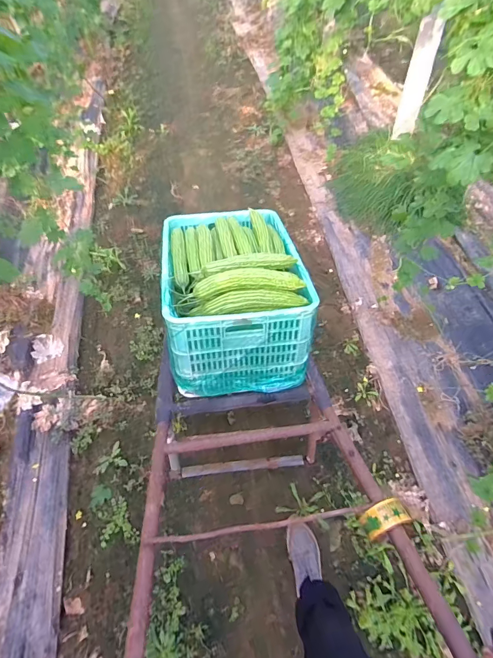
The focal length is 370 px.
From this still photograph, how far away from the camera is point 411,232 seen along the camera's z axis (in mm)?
1549

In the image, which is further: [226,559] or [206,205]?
[206,205]

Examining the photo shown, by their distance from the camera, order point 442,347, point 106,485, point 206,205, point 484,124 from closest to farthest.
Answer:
1. point 484,124
2. point 106,485
3. point 442,347
4. point 206,205

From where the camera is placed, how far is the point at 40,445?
152.0 centimetres

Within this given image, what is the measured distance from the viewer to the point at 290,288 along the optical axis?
95.0cm

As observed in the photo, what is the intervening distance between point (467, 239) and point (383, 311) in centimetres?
75.3

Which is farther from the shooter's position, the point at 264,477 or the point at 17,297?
the point at 17,297

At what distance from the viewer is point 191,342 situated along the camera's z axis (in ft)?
3.235

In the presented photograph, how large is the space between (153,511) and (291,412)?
95.3cm

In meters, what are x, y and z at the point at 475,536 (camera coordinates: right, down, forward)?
(0.828, 0.750, 1.320)

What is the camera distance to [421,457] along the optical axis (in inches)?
59.19

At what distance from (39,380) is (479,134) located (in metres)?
1.960

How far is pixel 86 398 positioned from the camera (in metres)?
1.630

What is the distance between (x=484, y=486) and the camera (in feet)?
3.945

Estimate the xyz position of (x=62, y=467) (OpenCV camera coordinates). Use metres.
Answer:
(-0.752, 0.564, 1.489)

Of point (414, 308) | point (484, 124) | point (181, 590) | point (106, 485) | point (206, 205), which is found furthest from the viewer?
point (206, 205)

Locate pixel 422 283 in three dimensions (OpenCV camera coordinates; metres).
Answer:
(0.947, -0.247, 1.970)

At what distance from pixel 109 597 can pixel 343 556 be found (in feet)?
2.764

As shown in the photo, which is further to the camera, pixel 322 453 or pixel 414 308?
pixel 414 308

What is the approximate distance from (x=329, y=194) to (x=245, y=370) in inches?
77.24

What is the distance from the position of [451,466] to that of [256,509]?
802mm

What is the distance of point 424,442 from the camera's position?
153.2cm

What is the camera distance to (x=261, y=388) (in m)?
1.133
